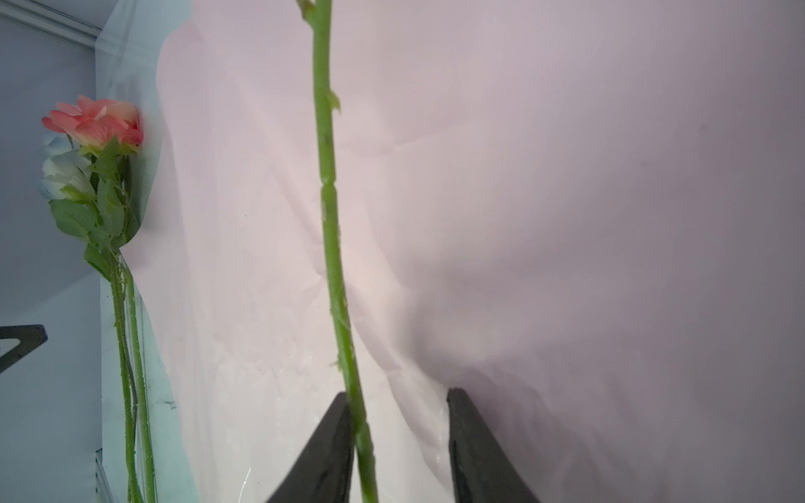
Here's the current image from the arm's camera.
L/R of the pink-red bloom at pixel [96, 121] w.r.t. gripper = left
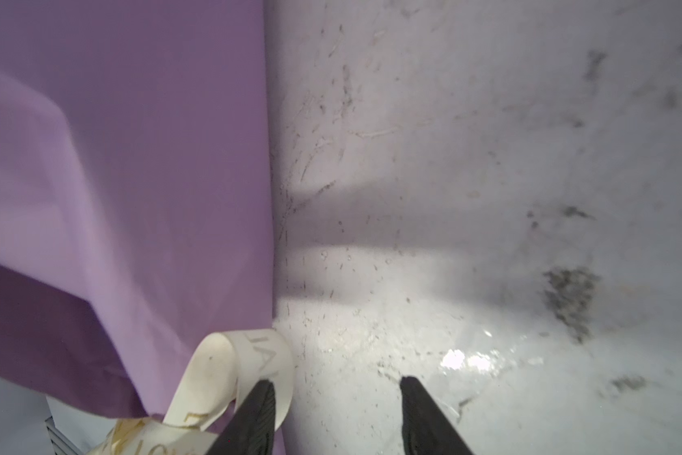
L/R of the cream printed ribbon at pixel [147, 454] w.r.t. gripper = left
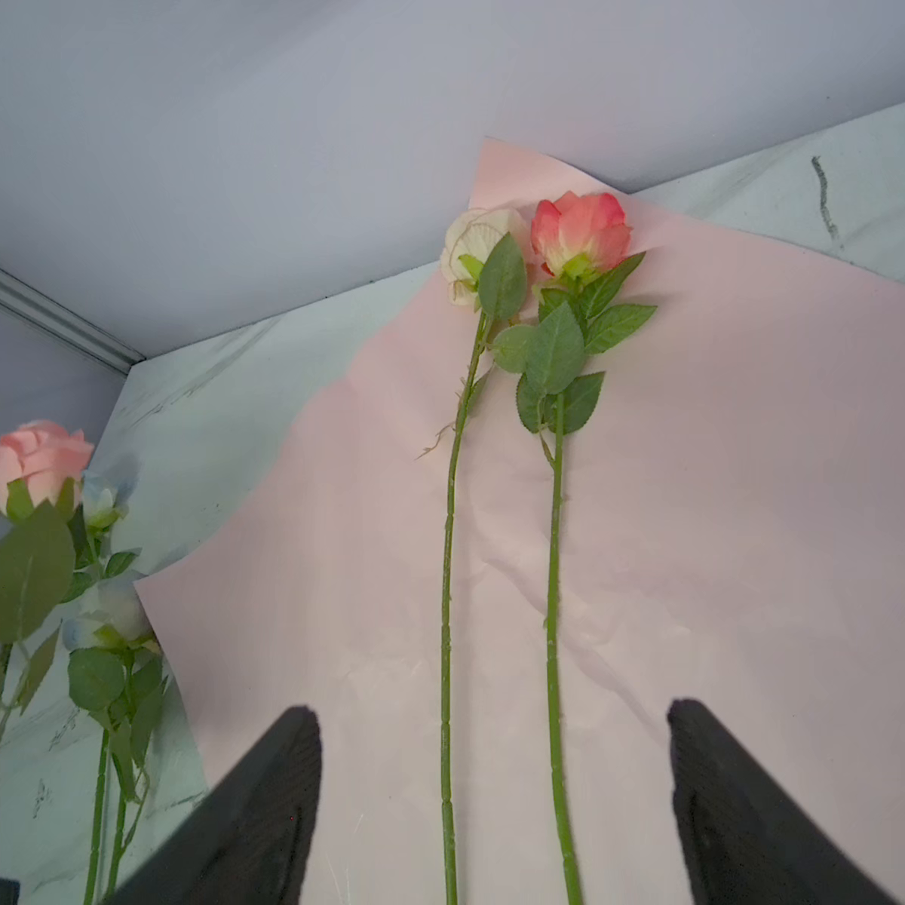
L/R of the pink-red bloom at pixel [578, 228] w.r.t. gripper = right
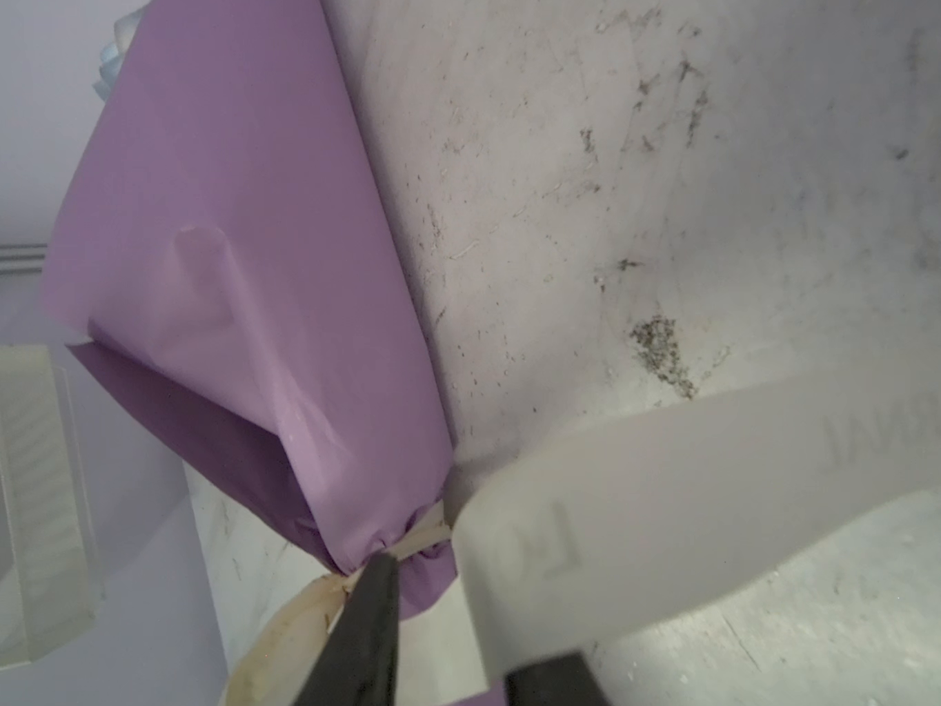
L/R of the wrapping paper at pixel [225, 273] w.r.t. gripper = left
